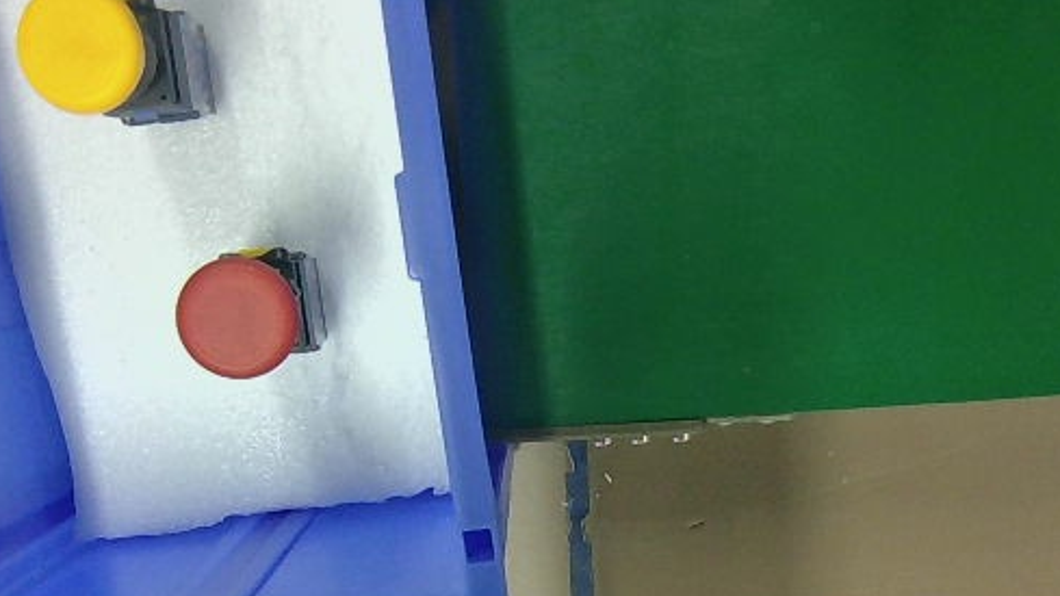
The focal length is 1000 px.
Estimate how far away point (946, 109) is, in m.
0.332
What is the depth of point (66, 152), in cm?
37.9
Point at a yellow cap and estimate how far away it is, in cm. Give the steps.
Location: (81, 50)
Edge pixels: (18, 47), (144, 47)
Span in pixels = 144 - 18 = 126 px
Real span ≈ 3.7 cm
Depth = focal length · real span / span in pixels = 1000 · 3.7 / 126 = 29.4 cm
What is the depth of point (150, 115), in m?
0.351
